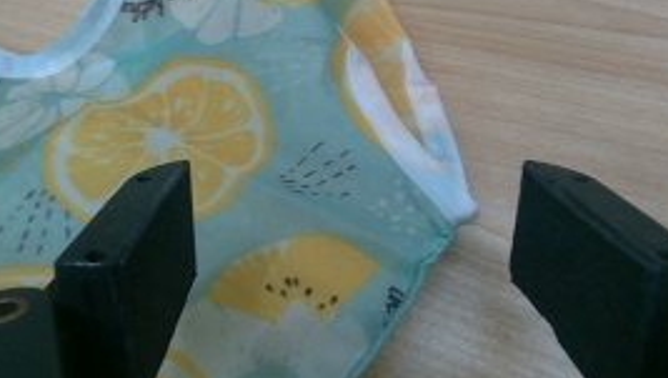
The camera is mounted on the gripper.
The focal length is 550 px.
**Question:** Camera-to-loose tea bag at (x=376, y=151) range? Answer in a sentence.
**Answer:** I can't find the loose tea bag in this picture.

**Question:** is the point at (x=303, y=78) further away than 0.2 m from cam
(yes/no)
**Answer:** no

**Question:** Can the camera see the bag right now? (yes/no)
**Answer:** yes

